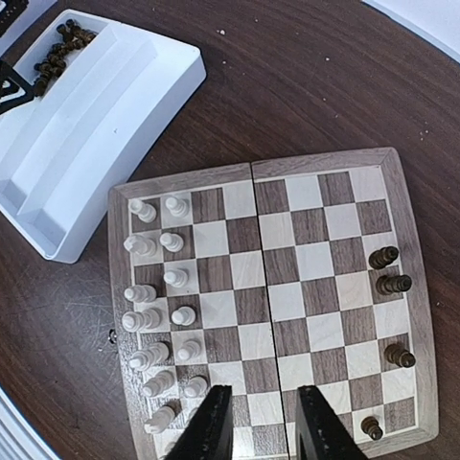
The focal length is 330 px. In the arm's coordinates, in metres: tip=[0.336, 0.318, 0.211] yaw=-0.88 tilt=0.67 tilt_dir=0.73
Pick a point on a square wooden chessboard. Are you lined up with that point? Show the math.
Square wooden chessboard: pixel (280, 234)
Going straight down, the gripper lands at: (272, 344)
Error right in the picture ≈ 0.009 m
Error up in the picture ≈ 0.094 m
Picture right, in the arm's axes = (cos(yaw), sin(yaw)) = (cos(-0.88), sin(-0.88)) = (0.637, -0.771)
Picture up, in the arm's axes = (-sin(yaw), cos(yaw)) = (0.771, 0.637)
Move = error right × picture right + error up × picture up = 0.009 × (0.637, -0.771) + 0.094 × (0.771, 0.637) = (0.078, 0.053) m
Target = tip + move = (0.336, 0.318) + (0.078, 0.053) = (0.414, 0.371) m
Distance to move = √(0.078² + 0.053²) = 0.094 m
Lined up (within 0.02 m)? 0.094 ≥ 0.02, so no
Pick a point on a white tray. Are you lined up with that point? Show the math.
White tray: pixel (18, 157)
Going straight down, the gripper lands at: (272, 344)
Error right in the picture ≈ -0.313 m
Error up in the picture ≈ 0.204 m
Picture right, in the arm's axes = (cos(yaw), sin(yaw)) = (cos(-0.88), sin(-0.88)) = (0.637, -0.771)
Picture up, in the arm's axes = (-sin(yaw), cos(yaw)) = (0.771, 0.637)
Move = error right × picture right + error up × picture up = -0.313 × (0.637, -0.771) + 0.204 × (0.771, 0.637) = (-0.042, 0.371) m
Target = tip + move = (0.336, 0.318) + (-0.042, 0.371) = (0.294, 0.689) m
Distance to move = √((-0.042)² + 0.371²) = 0.373 m
Lined up (within 0.02 m)? 0.373 ≥ 0.02, so no
